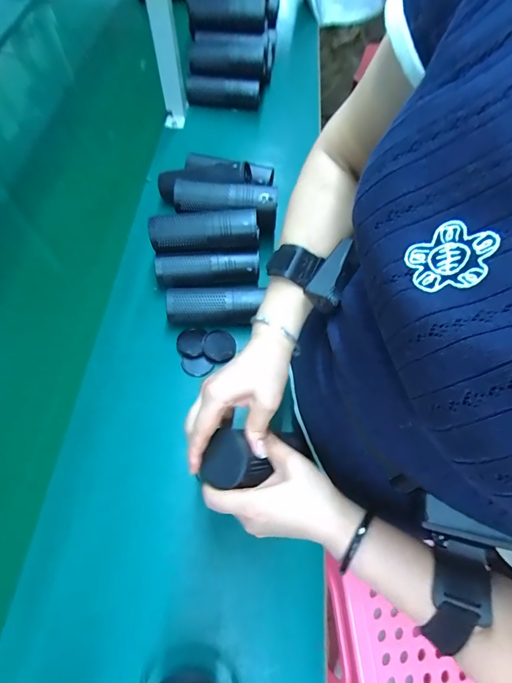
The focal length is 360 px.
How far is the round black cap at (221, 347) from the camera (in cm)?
53.4
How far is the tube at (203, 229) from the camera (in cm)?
54.9
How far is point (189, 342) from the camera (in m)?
0.532
